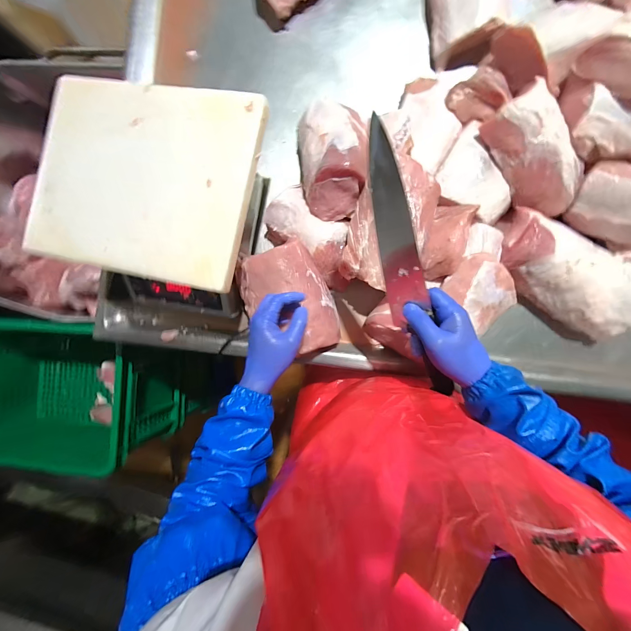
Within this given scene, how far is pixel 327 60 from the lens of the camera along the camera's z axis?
556 mm

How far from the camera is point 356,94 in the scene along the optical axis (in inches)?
21.75

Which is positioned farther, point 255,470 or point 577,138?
point 577,138

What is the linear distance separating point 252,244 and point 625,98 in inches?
23.24

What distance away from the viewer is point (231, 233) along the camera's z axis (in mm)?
431

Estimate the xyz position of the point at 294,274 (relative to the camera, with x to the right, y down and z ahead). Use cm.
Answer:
(-3.4, -6.7, 48.1)

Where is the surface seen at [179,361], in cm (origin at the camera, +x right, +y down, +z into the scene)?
(-43.7, 15.0, 93.2)

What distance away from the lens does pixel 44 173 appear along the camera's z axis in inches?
19.52

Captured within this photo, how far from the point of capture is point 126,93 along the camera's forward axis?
468 mm

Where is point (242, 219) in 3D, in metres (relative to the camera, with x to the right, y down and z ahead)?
(-0.110, -0.146, 0.439)

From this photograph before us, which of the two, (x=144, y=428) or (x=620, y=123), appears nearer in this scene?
(x=620, y=123)

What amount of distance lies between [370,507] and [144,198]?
1.720ft

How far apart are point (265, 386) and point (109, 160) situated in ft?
1.51

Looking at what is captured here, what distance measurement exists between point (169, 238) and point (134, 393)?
0.49 m

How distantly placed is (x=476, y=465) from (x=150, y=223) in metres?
0.52

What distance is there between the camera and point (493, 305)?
45.4 centimetres

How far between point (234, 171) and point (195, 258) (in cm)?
14.2

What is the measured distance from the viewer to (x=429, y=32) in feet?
1.75

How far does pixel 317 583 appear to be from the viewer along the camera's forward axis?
153 mm

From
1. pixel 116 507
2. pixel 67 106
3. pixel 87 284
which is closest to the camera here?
pixel 67 106

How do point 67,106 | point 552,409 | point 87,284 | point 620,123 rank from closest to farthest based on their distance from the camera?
point 552,409
point 620,123
point 67,106
point 87,284

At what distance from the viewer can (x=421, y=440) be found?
252mm
